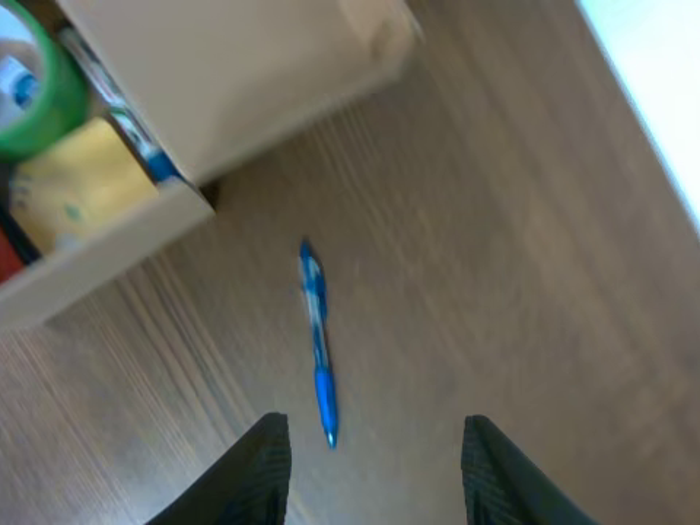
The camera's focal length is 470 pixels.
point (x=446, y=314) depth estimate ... 0.35 meters
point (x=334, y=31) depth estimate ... 0.27 meters
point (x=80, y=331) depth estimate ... 0.32 meters
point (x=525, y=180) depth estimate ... 0.37 meters
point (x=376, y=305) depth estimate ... 0.35 meters
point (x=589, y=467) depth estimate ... 0.36 meters
